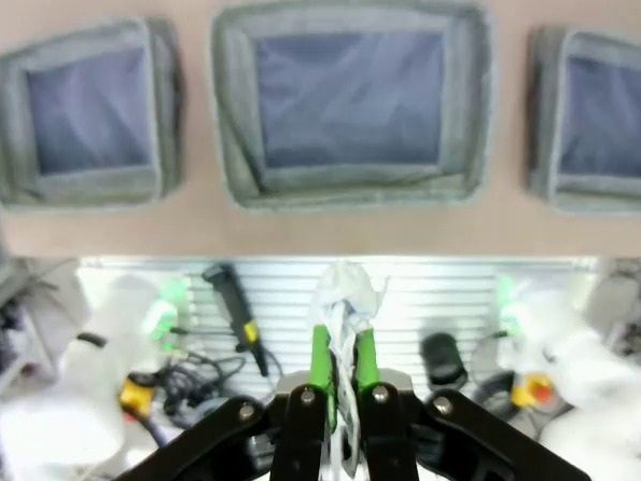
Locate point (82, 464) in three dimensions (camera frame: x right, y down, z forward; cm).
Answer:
(-32.0, 29.5, 39.8)

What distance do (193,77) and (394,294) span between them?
1.644 ft

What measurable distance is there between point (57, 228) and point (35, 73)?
0.789 ft

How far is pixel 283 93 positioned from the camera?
43.6 cm

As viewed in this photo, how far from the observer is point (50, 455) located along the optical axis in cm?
38.3

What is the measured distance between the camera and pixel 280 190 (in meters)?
0.472

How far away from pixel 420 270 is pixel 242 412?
24.60 inches

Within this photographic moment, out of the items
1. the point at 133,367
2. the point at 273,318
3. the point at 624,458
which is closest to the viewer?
the point at 624,458

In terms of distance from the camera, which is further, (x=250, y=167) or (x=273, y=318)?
(x=273, y=318)

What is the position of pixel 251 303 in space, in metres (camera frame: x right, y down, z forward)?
(-0.131, 0.119, 0.737)

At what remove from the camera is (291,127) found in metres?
0.453

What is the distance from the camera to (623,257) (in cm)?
51.0

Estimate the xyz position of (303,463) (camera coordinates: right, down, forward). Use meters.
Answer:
(-0.004, 0.050, 0.079)

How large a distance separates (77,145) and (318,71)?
13.46 inches

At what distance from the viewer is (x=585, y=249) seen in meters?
0.508

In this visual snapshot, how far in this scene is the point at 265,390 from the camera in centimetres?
81.9

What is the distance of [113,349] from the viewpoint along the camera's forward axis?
0.568m

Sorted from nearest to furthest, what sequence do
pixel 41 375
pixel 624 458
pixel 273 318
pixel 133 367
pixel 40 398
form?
pixel 624 458 → pixel 40 398 → pixel 133 367 → pixel 273 318 → pixel 41 375

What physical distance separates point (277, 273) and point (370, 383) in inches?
23.69

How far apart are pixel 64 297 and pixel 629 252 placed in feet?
6.975

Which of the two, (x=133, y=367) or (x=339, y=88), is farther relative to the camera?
(x=133, y=367)

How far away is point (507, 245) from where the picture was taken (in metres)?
0.511

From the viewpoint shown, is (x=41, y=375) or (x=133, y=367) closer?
(x=133, y=367)
